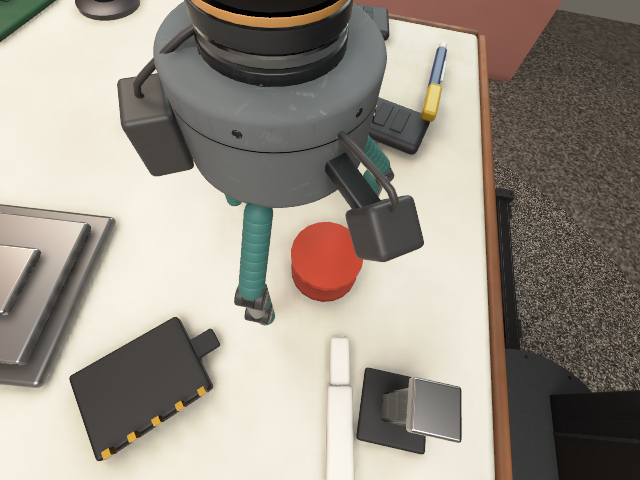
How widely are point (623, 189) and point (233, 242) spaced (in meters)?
1.743

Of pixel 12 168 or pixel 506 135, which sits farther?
pixel 506 135

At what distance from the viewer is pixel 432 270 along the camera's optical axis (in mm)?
340

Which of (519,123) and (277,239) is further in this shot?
(519,123)

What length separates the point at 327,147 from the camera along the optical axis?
13.9 cm

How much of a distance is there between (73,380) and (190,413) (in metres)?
0.094

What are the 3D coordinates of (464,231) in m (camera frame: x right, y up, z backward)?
(0.160, 0.009, -0.364)

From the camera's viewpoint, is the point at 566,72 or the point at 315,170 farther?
the point at 566,72

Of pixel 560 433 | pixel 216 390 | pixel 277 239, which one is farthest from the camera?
pixel 560 433

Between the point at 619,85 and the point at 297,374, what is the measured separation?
2326 mm

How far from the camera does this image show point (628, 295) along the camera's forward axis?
116.6cm

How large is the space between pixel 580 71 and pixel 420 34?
5.966 feet

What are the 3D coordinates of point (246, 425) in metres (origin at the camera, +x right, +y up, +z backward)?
(-0.059, -0.150, -0.265)

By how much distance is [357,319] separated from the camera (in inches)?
12.25

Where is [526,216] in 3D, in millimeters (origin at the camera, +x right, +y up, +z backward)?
(810, 92, -1292)

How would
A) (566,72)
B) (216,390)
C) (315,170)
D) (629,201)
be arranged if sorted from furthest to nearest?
(566,72) > (629,201) > (216,390) > (315,170)

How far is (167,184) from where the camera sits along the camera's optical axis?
0.365 m

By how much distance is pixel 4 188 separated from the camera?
34.9 centimetres

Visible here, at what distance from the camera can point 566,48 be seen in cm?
183.9

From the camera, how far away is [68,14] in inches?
19.28

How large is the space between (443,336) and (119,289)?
1.007 feet

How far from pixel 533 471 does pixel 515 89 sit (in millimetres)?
1650

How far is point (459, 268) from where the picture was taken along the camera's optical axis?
0.343 metres
